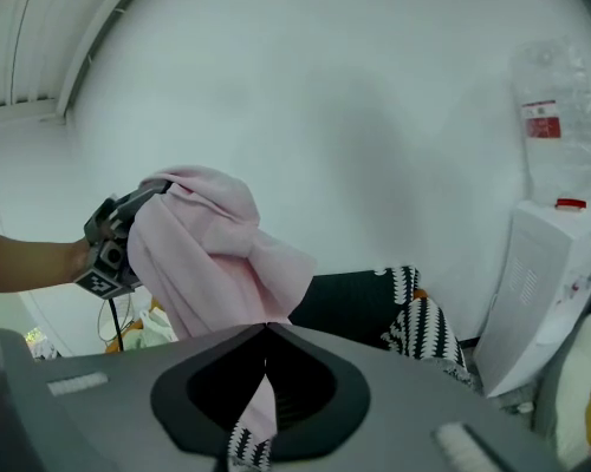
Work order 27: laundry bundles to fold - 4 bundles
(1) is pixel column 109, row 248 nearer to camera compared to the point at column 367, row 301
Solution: yes
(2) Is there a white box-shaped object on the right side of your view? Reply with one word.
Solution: Yes
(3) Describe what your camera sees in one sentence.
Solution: A person's arm with a dark gripper device on the hand holds up a pink cloth in front of a plain pale wall, with a dark item with black-and-white patterned trim behind it and a white box-shaped object on the right.
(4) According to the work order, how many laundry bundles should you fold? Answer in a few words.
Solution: 4 bundles
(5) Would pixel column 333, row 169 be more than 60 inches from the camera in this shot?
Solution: no
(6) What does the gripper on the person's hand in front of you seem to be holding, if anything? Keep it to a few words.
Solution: A pink cloth
